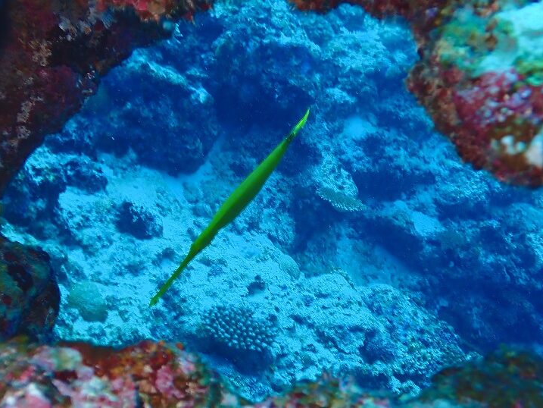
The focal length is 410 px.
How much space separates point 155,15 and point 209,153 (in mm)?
8085

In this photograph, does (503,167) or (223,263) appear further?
(223,263)

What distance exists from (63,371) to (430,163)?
14142mm

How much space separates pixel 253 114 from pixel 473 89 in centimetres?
935

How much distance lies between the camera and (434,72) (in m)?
2.02

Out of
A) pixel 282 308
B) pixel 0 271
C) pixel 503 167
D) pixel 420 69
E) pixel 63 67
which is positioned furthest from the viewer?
pixel 282 308

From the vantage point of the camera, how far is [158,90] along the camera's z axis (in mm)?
9612

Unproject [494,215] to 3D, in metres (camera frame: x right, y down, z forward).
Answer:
(7.14, 0.38, 13.63)

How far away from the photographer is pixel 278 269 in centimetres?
960

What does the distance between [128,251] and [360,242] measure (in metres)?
6.77

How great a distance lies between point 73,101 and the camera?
341 centimetres

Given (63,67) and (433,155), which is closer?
(63,67)

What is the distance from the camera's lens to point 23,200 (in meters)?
6.56

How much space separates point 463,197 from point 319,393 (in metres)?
12.9

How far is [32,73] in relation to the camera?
318 centimetres

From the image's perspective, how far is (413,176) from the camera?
13.3 m

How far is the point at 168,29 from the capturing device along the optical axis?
3469 millimetres

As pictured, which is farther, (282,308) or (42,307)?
(282,308)

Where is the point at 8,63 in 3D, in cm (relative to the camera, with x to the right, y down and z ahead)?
(-206, -110, 310)

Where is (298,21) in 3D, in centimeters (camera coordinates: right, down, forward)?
(83, -581, 1316)

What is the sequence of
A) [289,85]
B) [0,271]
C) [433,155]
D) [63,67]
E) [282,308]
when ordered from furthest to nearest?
[433,155] > [289,85] > [282,308] > [63,67] > [0,271]

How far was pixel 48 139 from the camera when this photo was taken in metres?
7.90

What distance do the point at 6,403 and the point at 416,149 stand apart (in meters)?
14.1
